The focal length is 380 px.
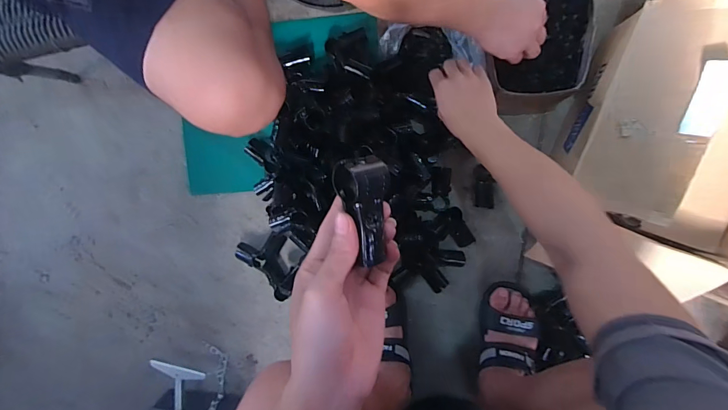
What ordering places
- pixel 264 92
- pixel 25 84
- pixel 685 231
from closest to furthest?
pixel 264 92 < pixel 685 231 < pixel 25 84

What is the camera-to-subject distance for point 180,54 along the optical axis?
0.395 m

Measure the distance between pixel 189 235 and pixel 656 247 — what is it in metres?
0.833

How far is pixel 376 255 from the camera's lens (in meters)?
0.310

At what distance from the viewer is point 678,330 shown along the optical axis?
296 mm

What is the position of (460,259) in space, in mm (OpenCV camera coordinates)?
(181, 103, 721)

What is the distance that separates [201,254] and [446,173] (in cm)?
53.0

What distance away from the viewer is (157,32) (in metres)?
0.394

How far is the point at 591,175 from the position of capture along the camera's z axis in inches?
22.10

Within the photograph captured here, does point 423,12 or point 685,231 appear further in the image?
point 685,231

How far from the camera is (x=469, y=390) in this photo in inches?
29.37

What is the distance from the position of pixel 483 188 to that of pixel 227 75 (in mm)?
484

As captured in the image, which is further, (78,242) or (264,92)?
(78,242)

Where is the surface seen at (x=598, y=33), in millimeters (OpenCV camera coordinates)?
(418, -307, 686)

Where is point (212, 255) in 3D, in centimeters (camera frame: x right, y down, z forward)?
(-31.9, 10.7, 80.6)

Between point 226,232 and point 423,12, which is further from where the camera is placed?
point 226,232

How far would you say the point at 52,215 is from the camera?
0.813 m

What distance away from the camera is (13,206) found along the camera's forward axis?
83.4cm

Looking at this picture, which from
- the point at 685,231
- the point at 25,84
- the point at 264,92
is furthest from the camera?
the point at 25,84

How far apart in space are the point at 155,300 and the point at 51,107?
45.1 centimetres

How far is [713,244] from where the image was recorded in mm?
616

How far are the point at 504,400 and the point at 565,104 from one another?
20.48 inches

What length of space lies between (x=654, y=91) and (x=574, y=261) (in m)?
0.304
